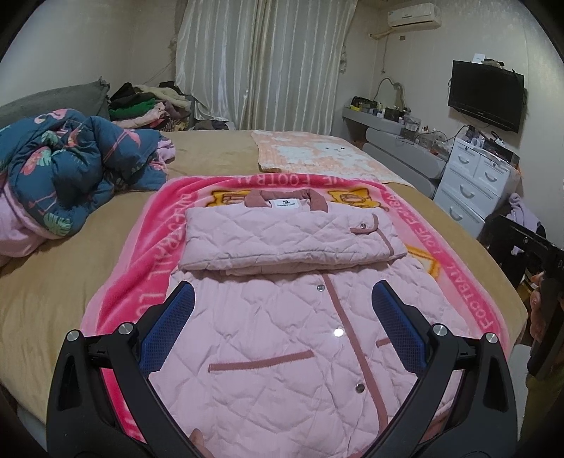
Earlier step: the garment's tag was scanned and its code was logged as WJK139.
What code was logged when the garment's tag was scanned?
The logged code was WJK139.
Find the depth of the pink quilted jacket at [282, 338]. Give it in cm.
About 28 cm.
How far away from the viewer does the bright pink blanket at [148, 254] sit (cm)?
About 41 cm.
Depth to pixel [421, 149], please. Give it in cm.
About 157 cm.
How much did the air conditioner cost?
I can't tell the air conditioner's price from the photo.
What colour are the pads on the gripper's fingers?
The pads on the gripper's fingers are blue.
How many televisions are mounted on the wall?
One television
